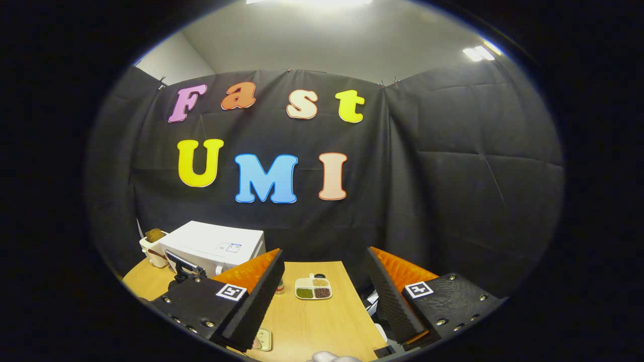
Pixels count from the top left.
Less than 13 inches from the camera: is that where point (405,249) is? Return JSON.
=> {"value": false}
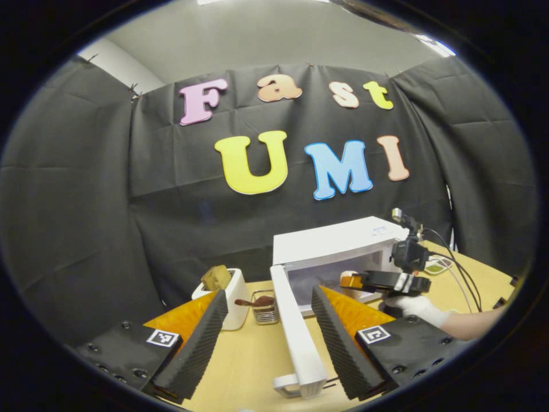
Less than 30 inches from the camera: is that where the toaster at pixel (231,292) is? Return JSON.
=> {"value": true}
